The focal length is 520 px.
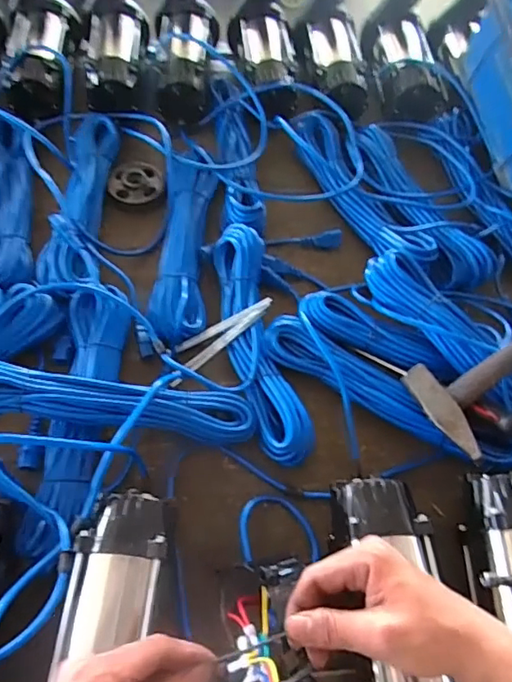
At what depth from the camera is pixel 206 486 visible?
24.32 inches

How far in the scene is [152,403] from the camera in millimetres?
594

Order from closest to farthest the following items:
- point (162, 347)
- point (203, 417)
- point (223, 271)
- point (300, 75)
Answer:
point (203, 417)
point (162, 347)
point (223, 271)
point (300, 75)

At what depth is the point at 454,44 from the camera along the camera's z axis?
1.015 metres

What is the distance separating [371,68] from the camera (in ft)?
3.445

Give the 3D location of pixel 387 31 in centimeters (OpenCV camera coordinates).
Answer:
(25.5, -60.2, 101.9)

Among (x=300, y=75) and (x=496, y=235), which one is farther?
(x=300, y=75)

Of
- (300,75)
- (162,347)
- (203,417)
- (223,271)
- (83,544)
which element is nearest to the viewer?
(83,544)

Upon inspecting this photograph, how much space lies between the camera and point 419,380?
24.47 inches

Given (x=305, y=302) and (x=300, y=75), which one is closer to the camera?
(x=305, y=302)

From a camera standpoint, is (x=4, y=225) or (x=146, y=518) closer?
(x=146, y=518)

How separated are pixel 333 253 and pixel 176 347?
306mm

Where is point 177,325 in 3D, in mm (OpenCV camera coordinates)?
(-104, -20, 687)

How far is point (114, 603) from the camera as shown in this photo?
49.1 cm

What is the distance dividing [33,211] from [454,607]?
766 millimetres

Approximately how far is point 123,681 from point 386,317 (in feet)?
1.710

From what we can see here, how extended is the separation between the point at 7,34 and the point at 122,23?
0.716 ft

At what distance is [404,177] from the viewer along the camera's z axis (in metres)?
0.876

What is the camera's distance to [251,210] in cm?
80.1

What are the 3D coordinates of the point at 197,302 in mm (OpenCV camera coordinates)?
(-80, -52, 719)

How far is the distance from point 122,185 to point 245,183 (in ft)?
0.644

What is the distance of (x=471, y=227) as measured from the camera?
0.803 metres

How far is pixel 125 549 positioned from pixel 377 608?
0.863ft
